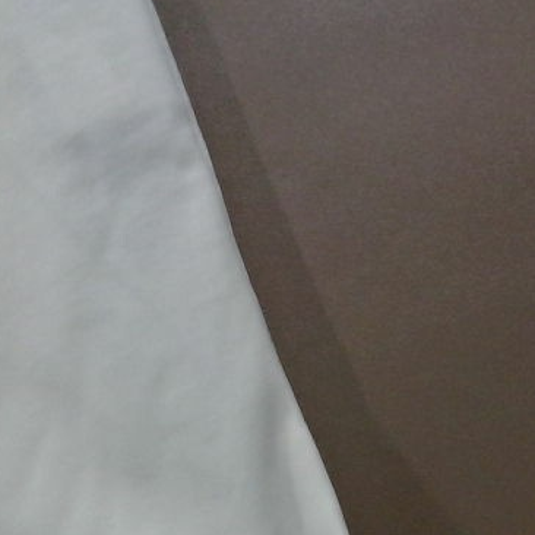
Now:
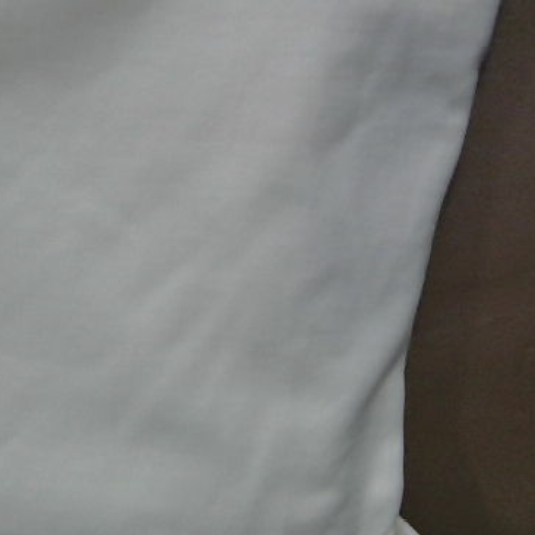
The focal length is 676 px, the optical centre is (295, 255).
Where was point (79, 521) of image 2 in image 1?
out of view
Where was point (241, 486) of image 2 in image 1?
out of view
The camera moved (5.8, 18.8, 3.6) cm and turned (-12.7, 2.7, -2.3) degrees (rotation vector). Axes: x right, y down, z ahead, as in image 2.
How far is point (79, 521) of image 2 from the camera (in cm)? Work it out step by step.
Same point in image 1: out of view, so can't triangulate
Estimated depth ≈ 17.5 cm
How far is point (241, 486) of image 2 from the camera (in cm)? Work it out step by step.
Same point in image 1: out of view, so can't triangulate
Estimated depth ≈ 16.8 cm
